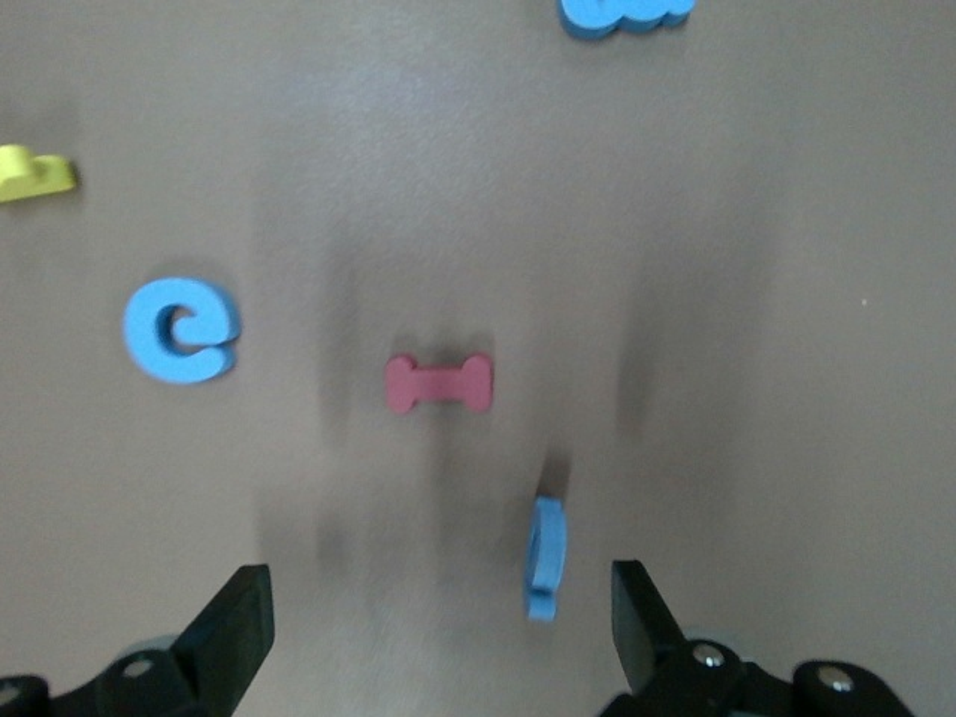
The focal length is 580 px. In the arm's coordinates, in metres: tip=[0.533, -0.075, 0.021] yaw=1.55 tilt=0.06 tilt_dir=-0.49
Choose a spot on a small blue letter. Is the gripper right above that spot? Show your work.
Small blue letter: at (544, 559)
Spot straight below the gripper: (449, 528)
Gap right in the image ≈ 0.029 m
Gap up in the image ≈ 0.000 m
Image right, in the arm's axes = (cos(yaw), sin(yaw)) = (cos(1.55), sin(1.55)) = (0.021, 1.000)
Image up, in the arm's axes = (-sin(yaw), cos(yaw)) = (-1.000, 0.021)
Move = gap right × image right + gap up × image up = 0.029 × (0.021, 1.000) + 0.000 × (-1.000, 0.021) = (0.001, 0.029) m
Target = tip + move = (0.533, -0.075) + (0.001, 0.029) = (0.534, -0.046) m
Distance to move = √(0.001² + 0.029²) = 0.029 m
Lined up (within 0.02 m)? 0.029 ≥ 0.02, so no
